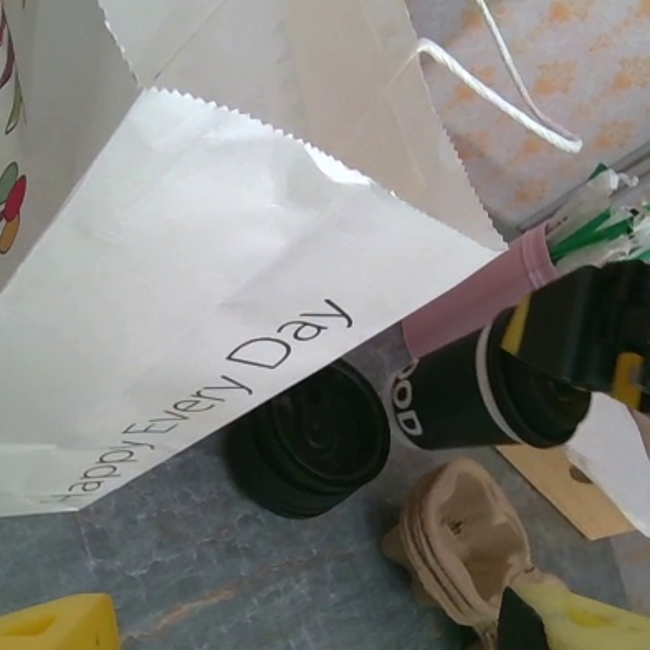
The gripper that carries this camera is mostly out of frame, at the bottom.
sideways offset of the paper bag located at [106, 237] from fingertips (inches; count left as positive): 1.6
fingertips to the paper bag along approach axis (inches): 2.3
